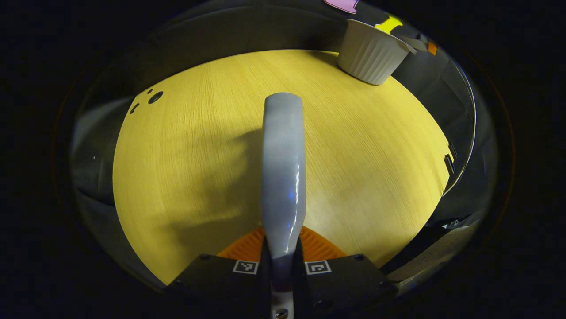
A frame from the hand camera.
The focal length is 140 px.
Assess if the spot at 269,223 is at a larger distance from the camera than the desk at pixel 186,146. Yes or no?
no

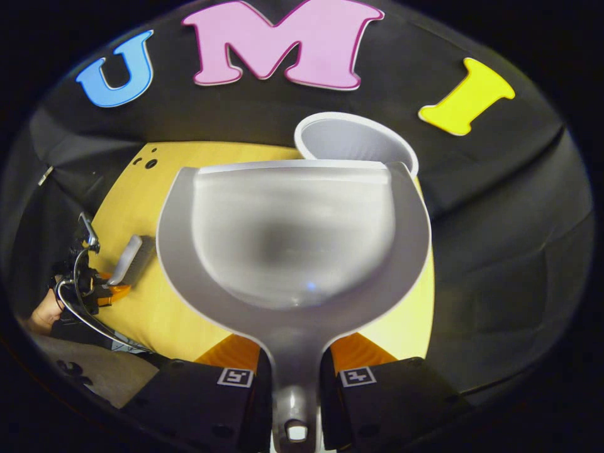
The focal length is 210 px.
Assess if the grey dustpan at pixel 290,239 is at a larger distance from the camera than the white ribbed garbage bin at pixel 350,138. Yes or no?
no

